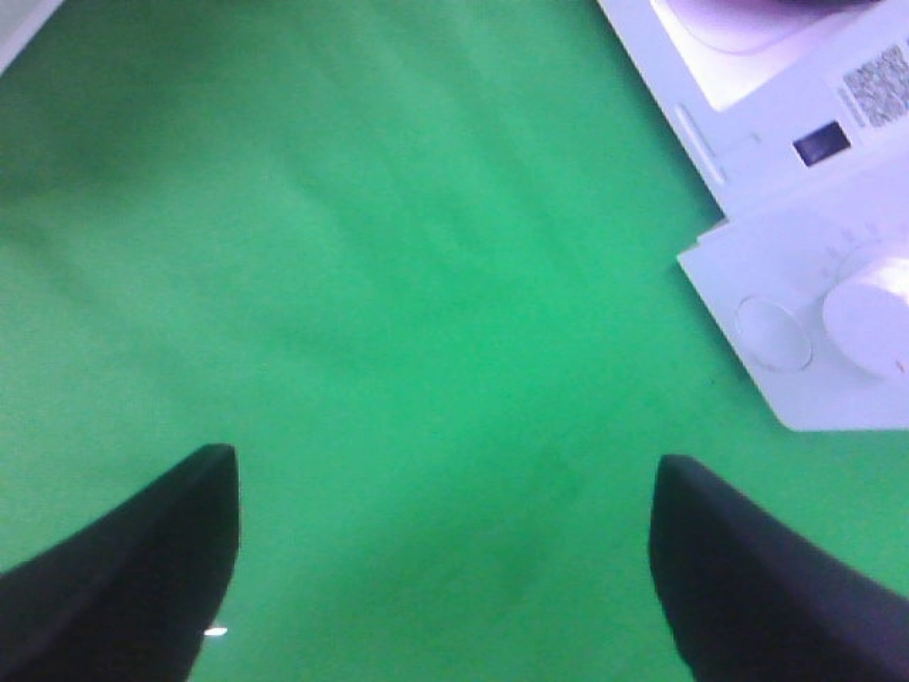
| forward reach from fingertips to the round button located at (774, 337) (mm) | 149 |
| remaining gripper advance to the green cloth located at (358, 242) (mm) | 188 |
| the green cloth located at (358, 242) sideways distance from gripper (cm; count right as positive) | -4 |
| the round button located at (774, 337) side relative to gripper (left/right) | right |
